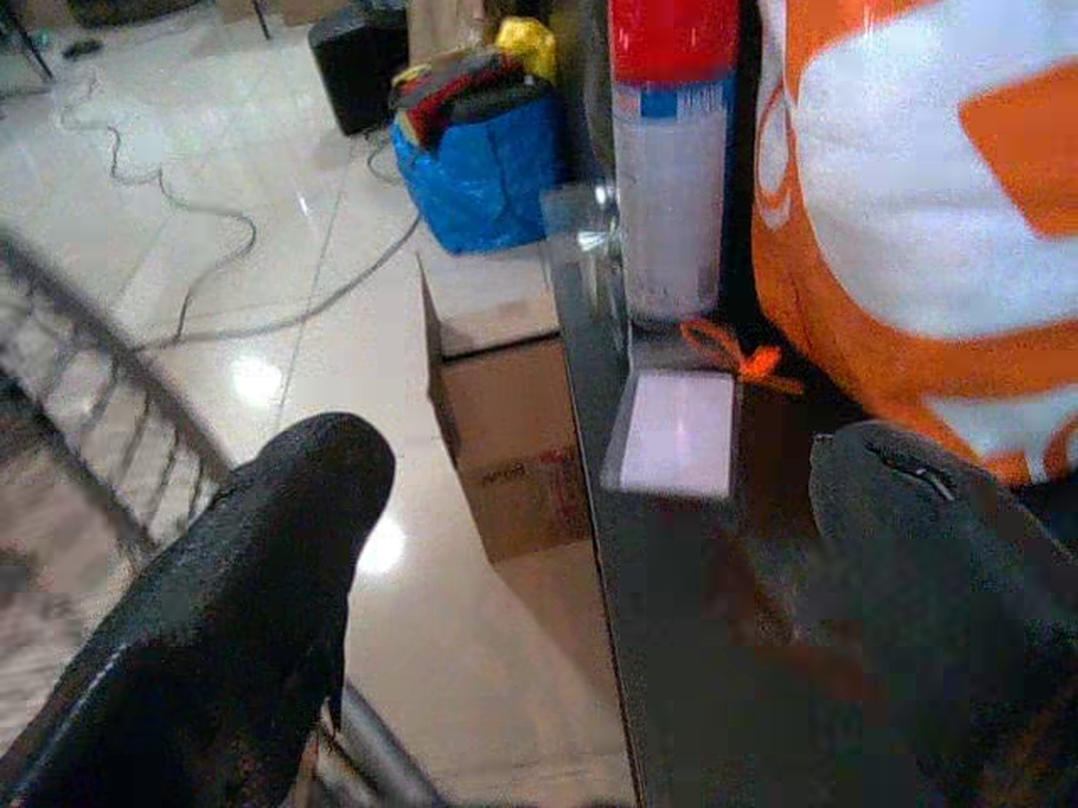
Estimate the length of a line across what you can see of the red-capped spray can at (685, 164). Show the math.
True span: about 5.4 cm
Edges: (617, 164), (726, 164)
Apparent span = 726 - 617 = 109 px
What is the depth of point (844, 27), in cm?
22.2
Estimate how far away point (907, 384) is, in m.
0.276
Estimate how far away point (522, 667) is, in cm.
84.1
